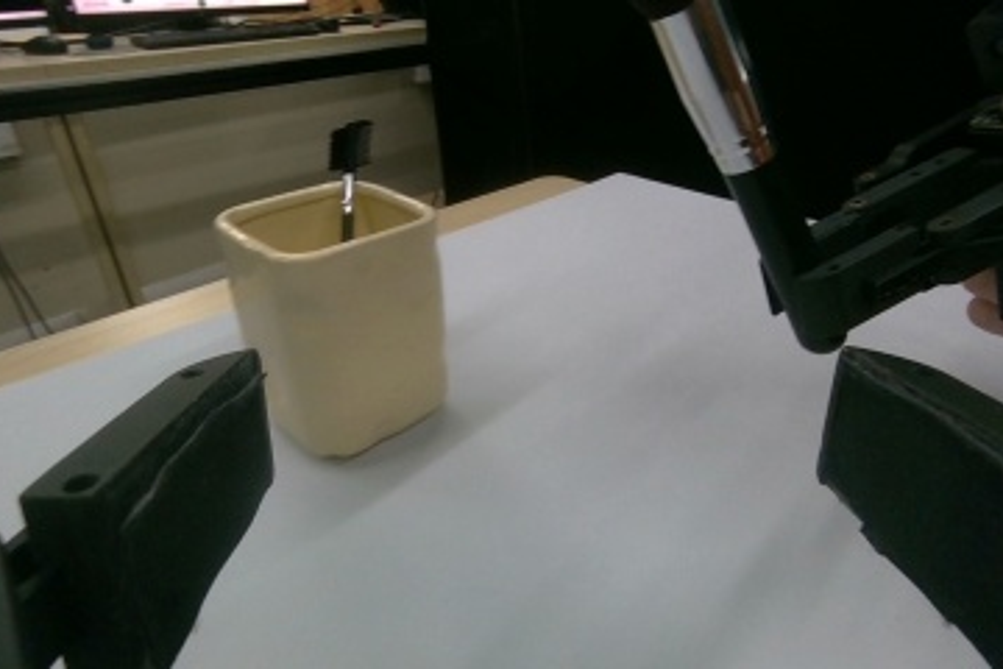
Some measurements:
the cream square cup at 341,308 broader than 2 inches Yes
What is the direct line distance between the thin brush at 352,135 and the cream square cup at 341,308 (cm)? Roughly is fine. Approximately 11 centimeters
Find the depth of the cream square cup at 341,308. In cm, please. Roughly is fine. Approximately 25 centimeters
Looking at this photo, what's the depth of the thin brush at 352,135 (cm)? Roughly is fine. Approximately 30 centimeters
